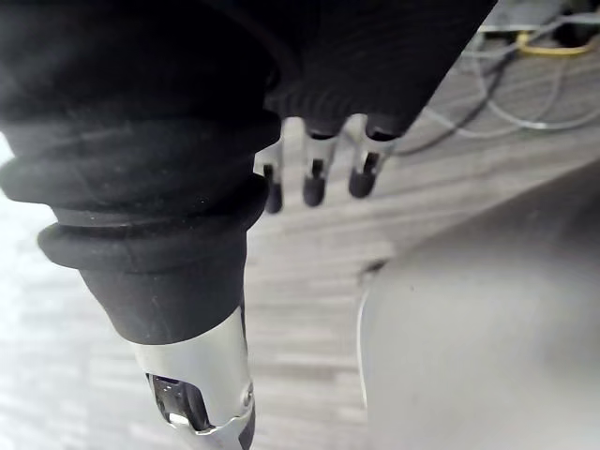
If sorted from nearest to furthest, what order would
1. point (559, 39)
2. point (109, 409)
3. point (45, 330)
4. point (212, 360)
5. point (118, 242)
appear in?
point (118, 242) → point (212, 360) → point (559, 39) → point (109, 409) → point (45, 330)

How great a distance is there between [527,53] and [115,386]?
1.249m

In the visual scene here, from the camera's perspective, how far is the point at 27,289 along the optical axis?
111.5 cm

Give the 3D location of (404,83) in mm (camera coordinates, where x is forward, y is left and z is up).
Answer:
(80, -31, 43)

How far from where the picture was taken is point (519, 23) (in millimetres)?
479

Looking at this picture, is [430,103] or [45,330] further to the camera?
[45,330]

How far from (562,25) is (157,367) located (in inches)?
28.40

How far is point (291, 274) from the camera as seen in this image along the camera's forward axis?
63.3 centimetres

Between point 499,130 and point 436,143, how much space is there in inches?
3.98

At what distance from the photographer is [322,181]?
171mm

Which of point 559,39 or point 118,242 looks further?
point 559,39

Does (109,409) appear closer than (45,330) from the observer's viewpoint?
Yes

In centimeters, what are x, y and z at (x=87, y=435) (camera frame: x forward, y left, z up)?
(83.7, 62.7, -60.7)

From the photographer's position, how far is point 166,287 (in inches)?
2.30

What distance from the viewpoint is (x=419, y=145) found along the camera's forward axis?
22.20 inches

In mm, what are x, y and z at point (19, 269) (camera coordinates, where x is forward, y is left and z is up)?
(1177, 1169, -147)

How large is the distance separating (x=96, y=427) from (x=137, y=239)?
111.6 cm

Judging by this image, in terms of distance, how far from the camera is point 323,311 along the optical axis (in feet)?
1.923

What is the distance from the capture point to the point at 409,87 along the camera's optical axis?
0.272ft

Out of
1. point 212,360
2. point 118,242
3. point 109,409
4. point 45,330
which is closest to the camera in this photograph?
point 118,242

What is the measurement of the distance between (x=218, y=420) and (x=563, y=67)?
71.1 cm

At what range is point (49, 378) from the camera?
95.8 cm

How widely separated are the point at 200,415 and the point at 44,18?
0.083 m
